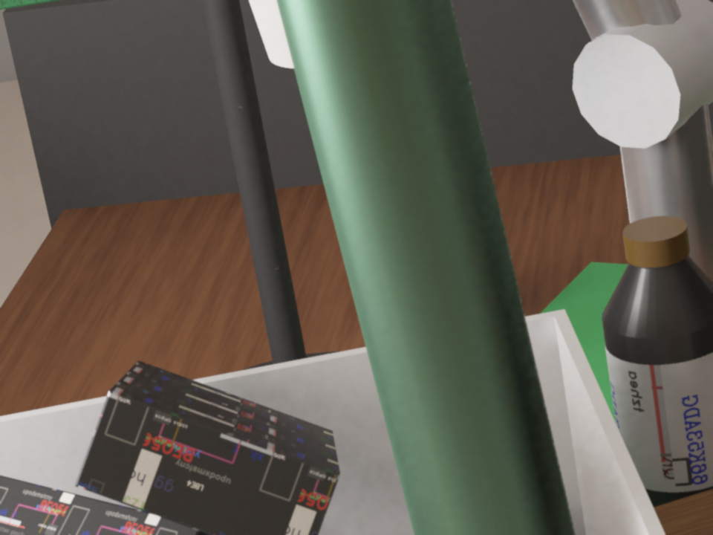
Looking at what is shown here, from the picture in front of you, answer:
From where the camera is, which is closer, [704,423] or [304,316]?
[704,423]

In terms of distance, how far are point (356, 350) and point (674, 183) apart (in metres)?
0.20

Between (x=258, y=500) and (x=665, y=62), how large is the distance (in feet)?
1.22

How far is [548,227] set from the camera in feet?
5.11

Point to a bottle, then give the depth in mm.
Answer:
(662, 360), 1166 mm

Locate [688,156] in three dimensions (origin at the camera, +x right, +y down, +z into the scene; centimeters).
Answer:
(16.4, -5.5, 124.5)

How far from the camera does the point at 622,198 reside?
158.3 centimetres

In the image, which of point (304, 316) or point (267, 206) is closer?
point (267, 206)

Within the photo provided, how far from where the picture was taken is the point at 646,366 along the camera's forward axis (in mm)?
1170

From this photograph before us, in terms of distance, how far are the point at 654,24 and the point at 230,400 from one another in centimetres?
29.8

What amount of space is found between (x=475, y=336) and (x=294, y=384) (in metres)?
0.38

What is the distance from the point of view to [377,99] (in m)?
0.74

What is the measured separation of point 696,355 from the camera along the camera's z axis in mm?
1166

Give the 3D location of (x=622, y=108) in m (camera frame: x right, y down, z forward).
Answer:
(0.129, -0.077, 1.231)

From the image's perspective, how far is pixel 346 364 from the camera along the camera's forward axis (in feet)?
3.75

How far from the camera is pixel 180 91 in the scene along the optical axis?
66.11 inches

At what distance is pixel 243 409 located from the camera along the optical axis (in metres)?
1.06

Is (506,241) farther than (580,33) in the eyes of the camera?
No
